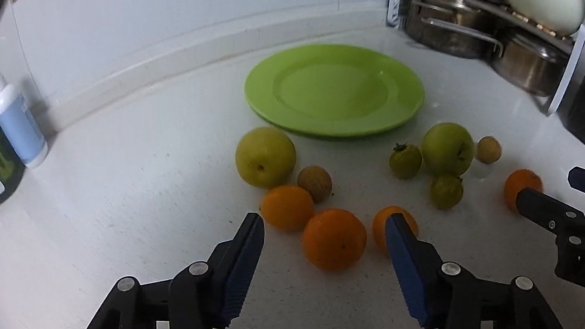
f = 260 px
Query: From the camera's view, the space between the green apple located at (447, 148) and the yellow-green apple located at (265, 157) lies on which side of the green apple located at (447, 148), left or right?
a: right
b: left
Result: b
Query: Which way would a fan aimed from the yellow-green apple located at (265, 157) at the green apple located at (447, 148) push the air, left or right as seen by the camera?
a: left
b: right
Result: b
